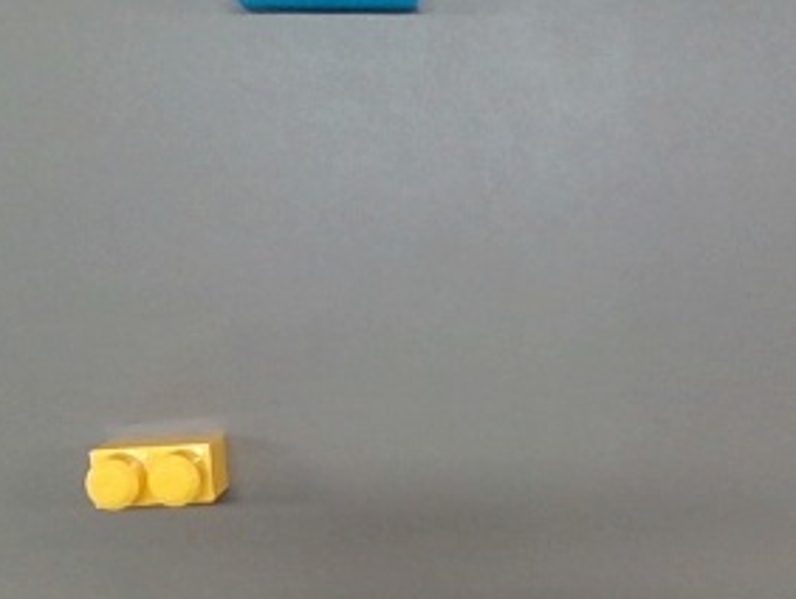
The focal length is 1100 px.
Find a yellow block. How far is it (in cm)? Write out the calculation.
Pixel: (136, 473)
Edge pixels: (85, 477), (225, 467)
Size in the image = sqrt((225 - 85)^2 + (477 - 467)^2) = 140 px
Actual size: about 7.0 cm
Depth = focal length * actual size / size in the image = 1100 * 7.0 / 140 = 55.0 cm
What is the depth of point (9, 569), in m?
0.609
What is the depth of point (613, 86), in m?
0.586
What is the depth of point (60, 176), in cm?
58.4
